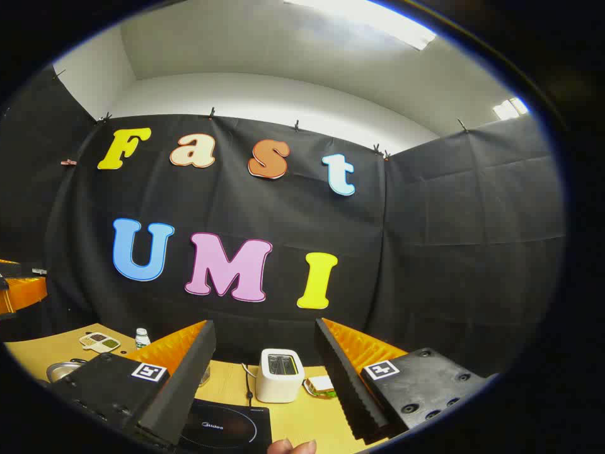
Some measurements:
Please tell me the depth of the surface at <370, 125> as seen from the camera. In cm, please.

151.2 cm

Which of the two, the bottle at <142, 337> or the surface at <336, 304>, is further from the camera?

the surface at <336, 304>

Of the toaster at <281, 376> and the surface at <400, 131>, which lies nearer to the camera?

the toaster at <281, 376>

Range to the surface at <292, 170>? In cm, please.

106.3 cm

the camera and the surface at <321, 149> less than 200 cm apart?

yep

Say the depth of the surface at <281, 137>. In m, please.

1.118 m

